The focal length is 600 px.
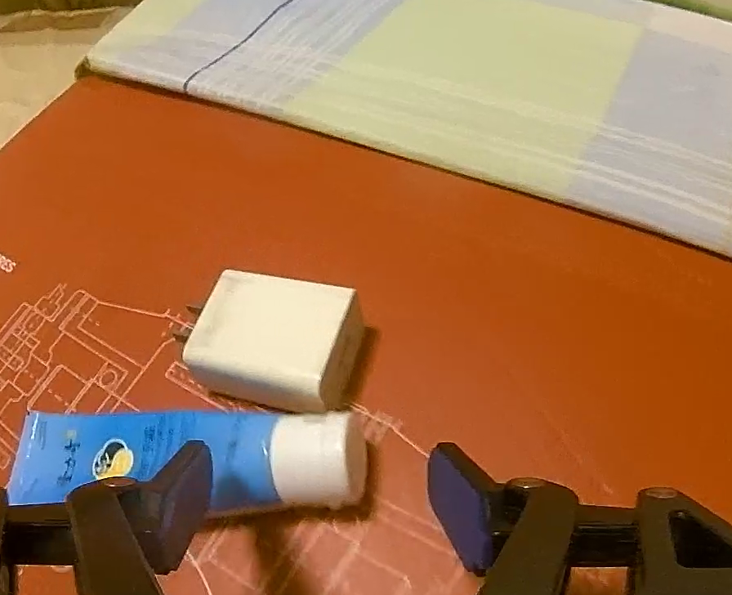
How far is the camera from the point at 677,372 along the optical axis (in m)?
0.193

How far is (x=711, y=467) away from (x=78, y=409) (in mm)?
232

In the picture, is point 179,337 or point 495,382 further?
point 179,337

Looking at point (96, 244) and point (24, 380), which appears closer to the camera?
point (24, 380)

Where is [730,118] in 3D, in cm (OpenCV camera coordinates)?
(18.0, -8.7, 25.4)

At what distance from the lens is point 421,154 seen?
271 millimetres

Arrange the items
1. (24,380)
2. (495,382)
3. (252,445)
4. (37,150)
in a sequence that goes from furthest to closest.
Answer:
1. (37,150)
2. (24,380)
3. (495,382)
4. (252,445)

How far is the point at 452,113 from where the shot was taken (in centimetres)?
28.3

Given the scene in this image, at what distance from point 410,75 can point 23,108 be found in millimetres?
892

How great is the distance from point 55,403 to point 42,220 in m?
0.121

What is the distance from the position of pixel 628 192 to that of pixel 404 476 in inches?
5.83

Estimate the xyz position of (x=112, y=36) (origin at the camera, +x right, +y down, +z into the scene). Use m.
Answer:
(-0.183, -0.194, 0.395)

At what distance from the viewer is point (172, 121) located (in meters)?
0.324

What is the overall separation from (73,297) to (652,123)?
0.281m

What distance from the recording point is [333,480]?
0.165m

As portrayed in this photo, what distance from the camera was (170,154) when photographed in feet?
1.006

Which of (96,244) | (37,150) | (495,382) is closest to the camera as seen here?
(495,382)

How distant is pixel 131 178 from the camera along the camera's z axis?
30.0cm

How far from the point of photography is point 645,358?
19.9cm

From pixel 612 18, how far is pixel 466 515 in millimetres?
316

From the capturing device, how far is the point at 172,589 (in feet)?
0.576

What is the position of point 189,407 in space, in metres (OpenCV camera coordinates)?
(-0.064, 0.040, 0.215)

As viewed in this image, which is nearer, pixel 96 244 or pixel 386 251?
pixel 386 251
